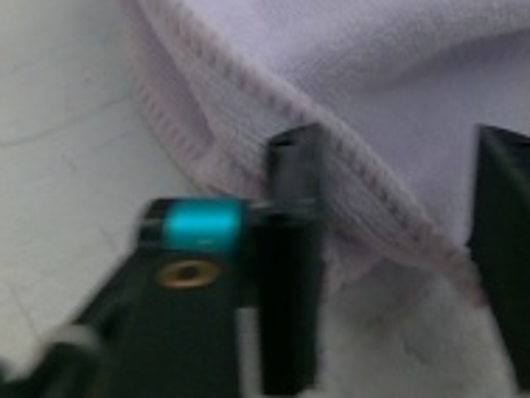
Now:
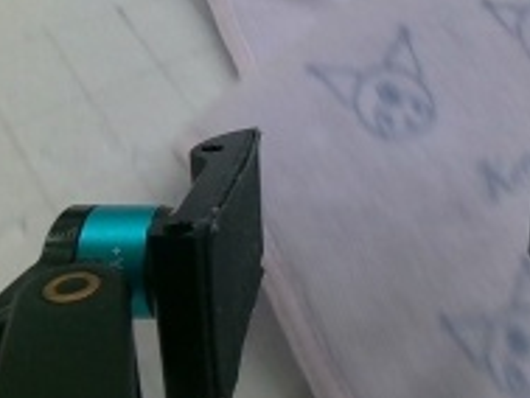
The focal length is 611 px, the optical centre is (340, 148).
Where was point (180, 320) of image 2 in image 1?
on the gripper
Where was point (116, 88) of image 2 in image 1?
hidden
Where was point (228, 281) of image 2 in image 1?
on the gripper
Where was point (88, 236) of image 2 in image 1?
on the gripper
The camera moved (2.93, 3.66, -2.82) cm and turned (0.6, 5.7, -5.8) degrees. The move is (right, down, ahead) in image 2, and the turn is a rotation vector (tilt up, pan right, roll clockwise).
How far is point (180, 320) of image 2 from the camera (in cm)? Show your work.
In image 1: it moves with the camera, so can't triangulate
Depth ≈ 7.3 cm
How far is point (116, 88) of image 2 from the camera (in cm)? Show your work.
In image 1: hidden, so can't triangulate
Depth ≈ 15.3 cm
